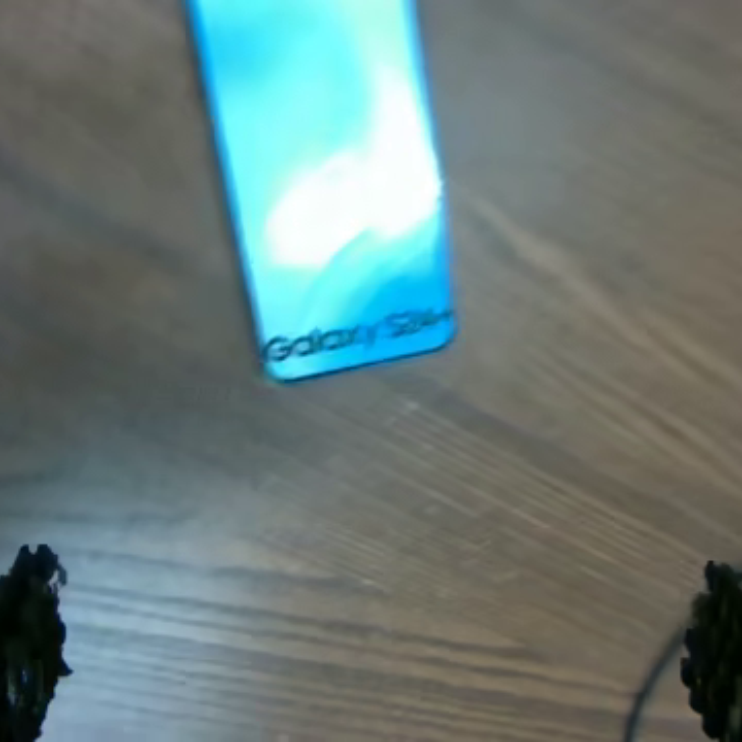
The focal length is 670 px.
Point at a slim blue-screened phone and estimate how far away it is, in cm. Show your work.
Location: (312, 69)
Endpoints: (229, 192), (435, 159)
Apparent span = √((435 − 229)² + (192 − 159)²) = 209 px
Actual span ≈ 7.4 cm
Depth = focal length × actual span ÷ apparent span = 670 × 7.4 ÷ 209 = 23.7 cm
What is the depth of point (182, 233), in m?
0.237
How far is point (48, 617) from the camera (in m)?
0.093
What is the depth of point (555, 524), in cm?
30.6
